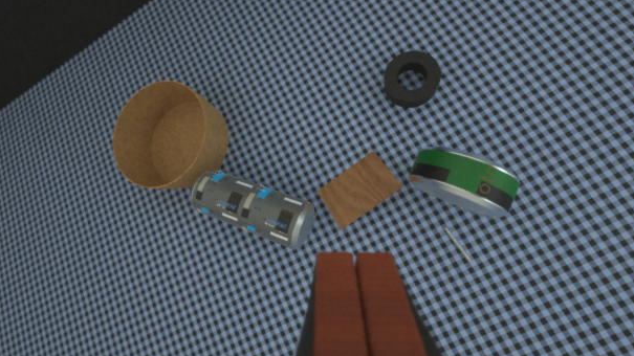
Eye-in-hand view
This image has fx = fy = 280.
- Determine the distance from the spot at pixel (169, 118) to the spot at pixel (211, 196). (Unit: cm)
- 16.5 cm.
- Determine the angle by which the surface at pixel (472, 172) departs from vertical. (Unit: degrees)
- 87 deg.
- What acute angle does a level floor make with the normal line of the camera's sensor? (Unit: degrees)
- 75 deg.
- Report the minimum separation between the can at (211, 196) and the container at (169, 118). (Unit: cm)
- 0.7 cm.
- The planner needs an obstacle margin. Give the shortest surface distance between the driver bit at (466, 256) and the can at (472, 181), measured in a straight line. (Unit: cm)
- 2.4 cm.
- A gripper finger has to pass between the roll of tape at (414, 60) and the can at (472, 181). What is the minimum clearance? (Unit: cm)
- 5.9 cm.
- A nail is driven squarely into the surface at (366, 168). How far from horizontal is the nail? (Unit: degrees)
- 74 deg.
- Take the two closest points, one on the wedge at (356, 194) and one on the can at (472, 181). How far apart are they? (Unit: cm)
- 1.1 cm.
